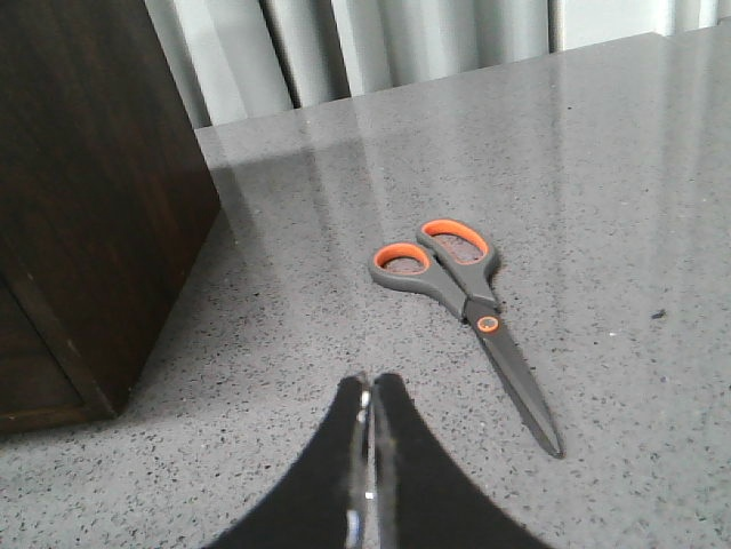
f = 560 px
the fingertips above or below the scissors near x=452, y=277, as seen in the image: below
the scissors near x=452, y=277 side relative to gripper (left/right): right
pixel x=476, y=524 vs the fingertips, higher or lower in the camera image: lower
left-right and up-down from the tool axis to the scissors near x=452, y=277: right: 5.4 centimetres, down: 5.8 centimetres
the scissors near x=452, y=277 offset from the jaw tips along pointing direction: 21.9 centimetres
